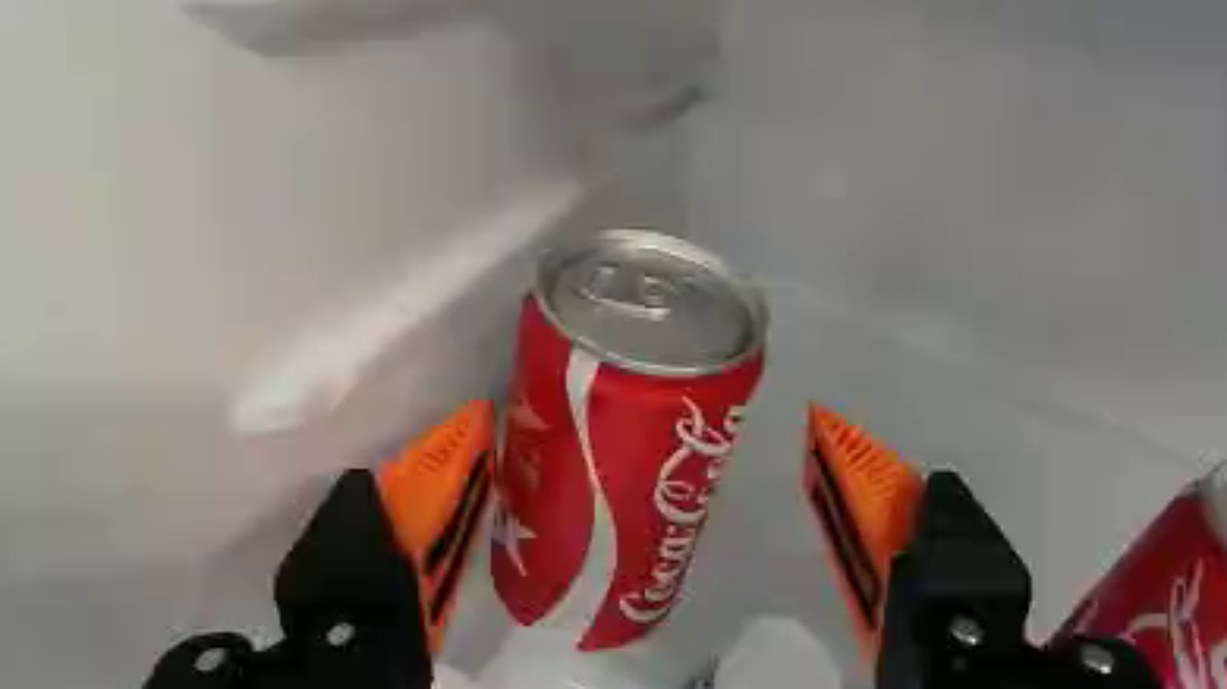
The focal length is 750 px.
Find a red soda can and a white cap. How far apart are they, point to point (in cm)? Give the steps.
Red soda can: at (630, 429), depth ~ 15.5 cm
White cap: at (775, 687), depth ~ 24.1 cm
Difference across the image ~ 10.6 cm
Depth difference = 24.1 - 15.5 = 8.6 cm
Total distance = sqrt(difference across the image**2 + depth difference**2) = sqrt(10.6**2 + 8.6**2) = 13.6 cm
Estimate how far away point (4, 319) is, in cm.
10.0
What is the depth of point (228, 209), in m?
0.127
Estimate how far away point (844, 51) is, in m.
0.345
